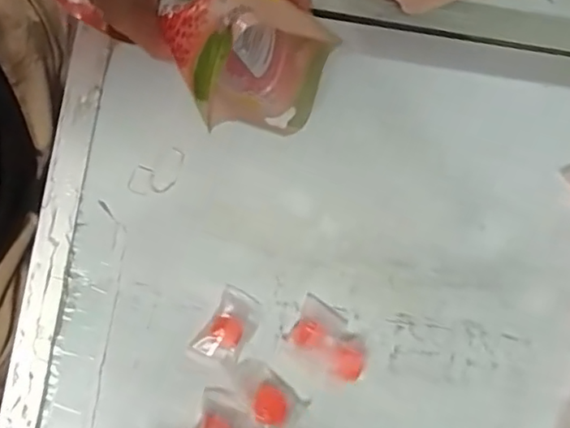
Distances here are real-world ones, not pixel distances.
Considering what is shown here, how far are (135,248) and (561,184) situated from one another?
304mm

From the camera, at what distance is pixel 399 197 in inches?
16.84

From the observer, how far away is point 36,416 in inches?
14.10

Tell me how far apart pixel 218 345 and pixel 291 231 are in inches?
3.63

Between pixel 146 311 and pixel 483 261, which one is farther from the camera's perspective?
pixel 483 261

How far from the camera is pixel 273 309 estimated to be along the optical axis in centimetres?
40.1

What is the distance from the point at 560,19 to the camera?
1.563 feet

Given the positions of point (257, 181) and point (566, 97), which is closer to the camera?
point (257, 181)

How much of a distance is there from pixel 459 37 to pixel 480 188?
115 mm

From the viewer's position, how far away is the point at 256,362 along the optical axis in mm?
393

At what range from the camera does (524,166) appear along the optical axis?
0.447 meters

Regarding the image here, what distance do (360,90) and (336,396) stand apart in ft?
0.693

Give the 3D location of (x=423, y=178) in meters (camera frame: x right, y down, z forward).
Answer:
(0.094, -0.026, 0.433)

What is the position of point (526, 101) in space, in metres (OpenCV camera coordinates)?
(0.172, -0.083, 0.458)

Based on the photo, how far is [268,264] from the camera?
406mm

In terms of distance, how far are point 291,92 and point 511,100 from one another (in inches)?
7.50

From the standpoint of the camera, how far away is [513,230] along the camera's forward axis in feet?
1.451

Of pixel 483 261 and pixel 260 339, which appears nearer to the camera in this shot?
pixel 260 339

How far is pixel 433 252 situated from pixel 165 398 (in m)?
0.207

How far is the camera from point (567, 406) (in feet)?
1.428

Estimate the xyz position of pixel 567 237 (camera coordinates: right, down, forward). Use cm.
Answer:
(19.2, 1.5, 44.9)
